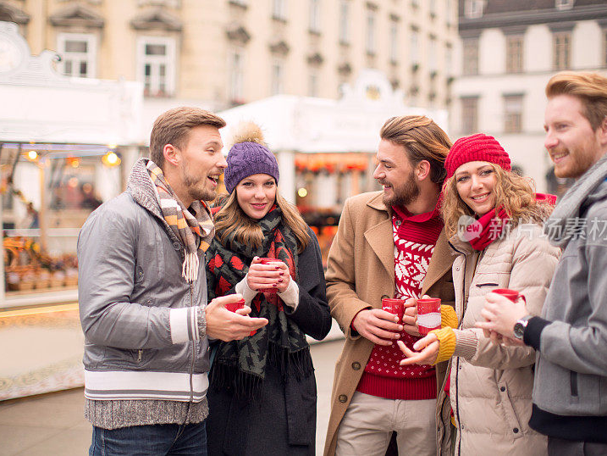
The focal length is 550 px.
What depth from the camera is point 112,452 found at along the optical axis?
1.85 meters

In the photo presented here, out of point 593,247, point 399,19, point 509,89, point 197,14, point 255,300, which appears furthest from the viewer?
point 509,89

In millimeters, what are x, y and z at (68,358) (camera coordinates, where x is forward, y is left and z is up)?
(5094, 2182, -1213)

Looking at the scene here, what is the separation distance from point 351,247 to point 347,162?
25.4 ft

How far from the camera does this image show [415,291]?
7.75 feet

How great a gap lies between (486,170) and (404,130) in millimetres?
494

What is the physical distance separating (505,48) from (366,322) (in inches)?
1285

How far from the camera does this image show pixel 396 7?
23.7m

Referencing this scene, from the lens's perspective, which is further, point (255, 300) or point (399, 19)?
point (399, 19)

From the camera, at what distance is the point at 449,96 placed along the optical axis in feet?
97.6

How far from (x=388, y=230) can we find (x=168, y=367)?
1.12m

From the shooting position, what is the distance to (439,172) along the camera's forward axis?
2.41 m

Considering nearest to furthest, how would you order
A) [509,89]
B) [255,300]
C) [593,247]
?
[593,247]
[255,300]
[509,89]

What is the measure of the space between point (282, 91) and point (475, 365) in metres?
17.5

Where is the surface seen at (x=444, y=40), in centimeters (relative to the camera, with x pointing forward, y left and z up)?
(2813, -722, 964)

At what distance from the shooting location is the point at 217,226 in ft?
7.84

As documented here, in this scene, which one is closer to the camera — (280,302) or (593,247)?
(593,247)

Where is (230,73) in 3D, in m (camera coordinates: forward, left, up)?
(16.53, 2.19, 4.66)

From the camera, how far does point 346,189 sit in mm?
19836

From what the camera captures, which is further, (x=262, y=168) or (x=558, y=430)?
(x=262, y=168)

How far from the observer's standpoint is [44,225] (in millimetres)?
6740

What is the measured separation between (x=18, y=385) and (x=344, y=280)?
3.73 metres

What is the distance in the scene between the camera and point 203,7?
15.9m
